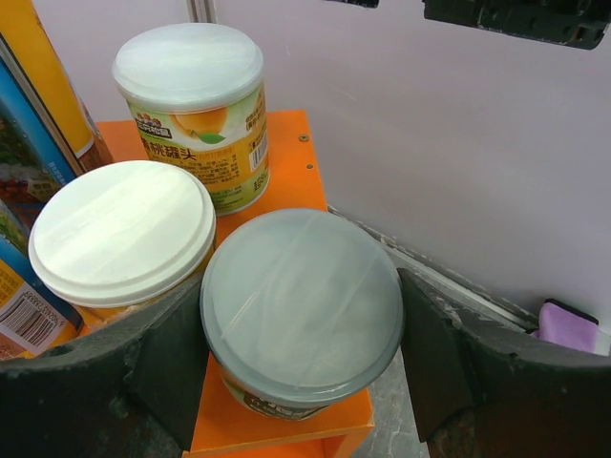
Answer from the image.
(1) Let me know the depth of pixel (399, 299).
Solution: Roughly 5 in
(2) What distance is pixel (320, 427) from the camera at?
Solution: Roughly 6 in
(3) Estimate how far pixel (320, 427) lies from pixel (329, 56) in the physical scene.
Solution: Roughly 20 in
